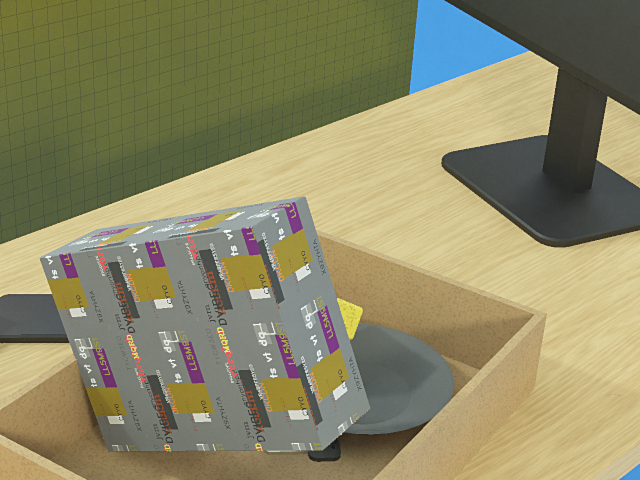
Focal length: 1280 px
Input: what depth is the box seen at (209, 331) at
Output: The depth at the box seen at (209, 331) is 33.7 inches.
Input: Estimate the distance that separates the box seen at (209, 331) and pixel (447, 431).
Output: As the crow flies, the box seen at (209, 331) to pixel (447, 431) is 7.5 inches.
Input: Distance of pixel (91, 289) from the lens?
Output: In camera coordinates, pixel (91, 289) has a depth of 35.6 inches.
